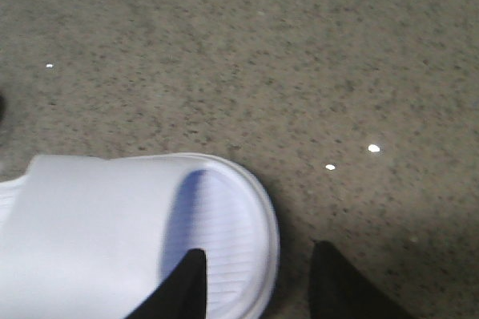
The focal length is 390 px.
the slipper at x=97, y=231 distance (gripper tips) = 98 millimeters
